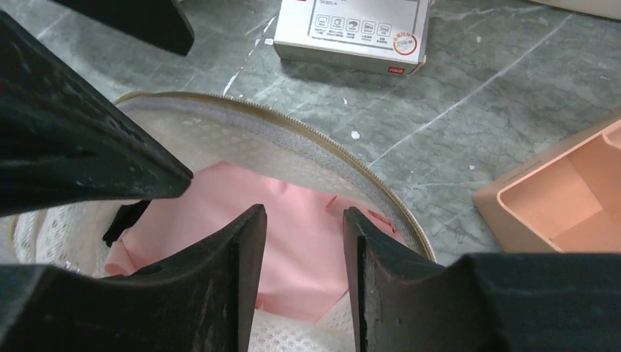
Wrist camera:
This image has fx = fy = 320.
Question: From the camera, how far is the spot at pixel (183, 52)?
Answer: 5.8 inches

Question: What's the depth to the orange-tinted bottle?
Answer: no orange-tinted bottle in view

